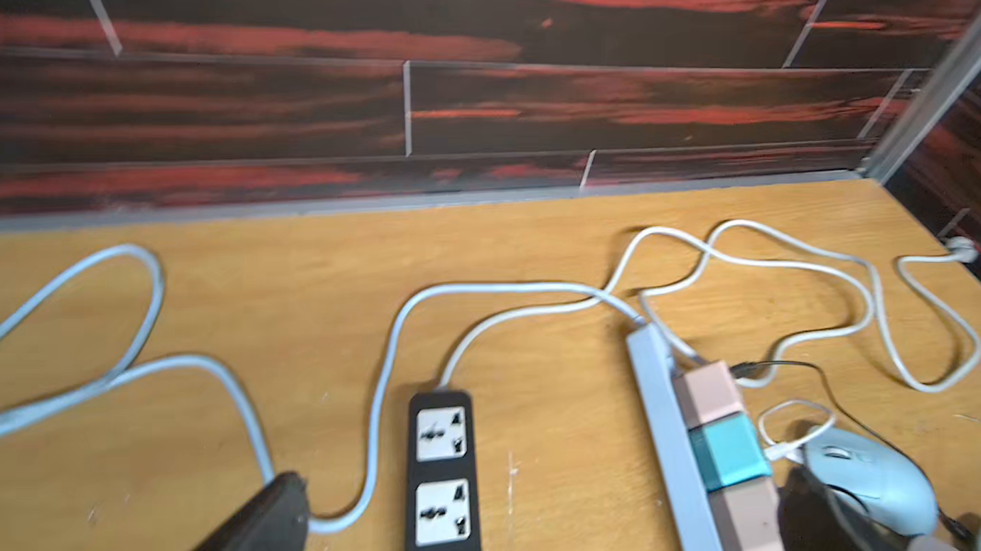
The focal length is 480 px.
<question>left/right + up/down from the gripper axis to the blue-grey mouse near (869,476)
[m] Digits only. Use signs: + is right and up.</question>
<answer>[0.264, -0.250]</answer>
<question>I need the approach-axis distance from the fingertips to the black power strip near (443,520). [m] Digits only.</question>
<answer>0.134</answer>
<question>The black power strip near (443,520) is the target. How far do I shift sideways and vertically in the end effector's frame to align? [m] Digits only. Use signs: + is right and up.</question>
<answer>[-0.059, -0.216]</answer>
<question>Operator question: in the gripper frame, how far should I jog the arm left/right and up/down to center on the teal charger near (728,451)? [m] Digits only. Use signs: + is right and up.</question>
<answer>[0.137, -0.199]</answer>
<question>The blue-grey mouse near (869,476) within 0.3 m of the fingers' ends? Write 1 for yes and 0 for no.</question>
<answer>0</answer>
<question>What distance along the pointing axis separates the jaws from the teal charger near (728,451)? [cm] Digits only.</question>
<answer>17.0</answer>
